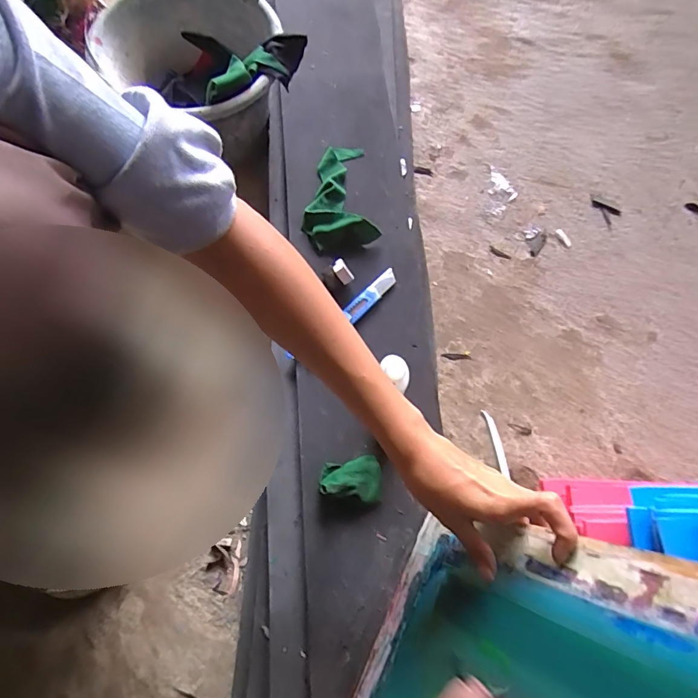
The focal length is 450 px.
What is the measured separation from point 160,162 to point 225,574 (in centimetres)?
43.6

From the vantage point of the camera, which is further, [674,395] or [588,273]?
[588,273]

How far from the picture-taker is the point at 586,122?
0.72 metres

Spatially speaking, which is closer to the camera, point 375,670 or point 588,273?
point 375,670

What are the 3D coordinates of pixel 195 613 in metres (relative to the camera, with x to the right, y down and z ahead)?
(-0.167, 0.286, 0.484)

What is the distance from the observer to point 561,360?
1.933 feet

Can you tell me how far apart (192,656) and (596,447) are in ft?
1.68

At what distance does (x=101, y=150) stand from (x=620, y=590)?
0.37m

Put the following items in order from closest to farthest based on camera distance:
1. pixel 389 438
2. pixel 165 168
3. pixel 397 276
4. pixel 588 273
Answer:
pixel 165 168
pixel 389 438
pixel 397 276
pixel 588 273

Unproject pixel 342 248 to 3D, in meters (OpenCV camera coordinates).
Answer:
(-0.008, -0.131, 0.583)

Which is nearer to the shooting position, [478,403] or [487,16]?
[478,403]

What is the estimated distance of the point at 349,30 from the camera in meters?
0.70

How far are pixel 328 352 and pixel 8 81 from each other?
221 mm

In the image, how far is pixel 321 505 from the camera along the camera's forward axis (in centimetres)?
46.4

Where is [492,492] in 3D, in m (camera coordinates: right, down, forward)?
(0.102, 0.102, 0.320)

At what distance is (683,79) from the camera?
75.6cm

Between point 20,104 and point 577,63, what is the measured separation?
2.855ft

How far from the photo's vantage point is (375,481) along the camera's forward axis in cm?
46.3

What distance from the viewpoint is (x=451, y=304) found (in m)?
0.61

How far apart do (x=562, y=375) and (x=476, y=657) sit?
0.38 m

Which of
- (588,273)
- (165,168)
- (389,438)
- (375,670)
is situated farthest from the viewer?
(588,273)

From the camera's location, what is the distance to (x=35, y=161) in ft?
0.68

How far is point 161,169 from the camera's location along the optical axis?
245 mm
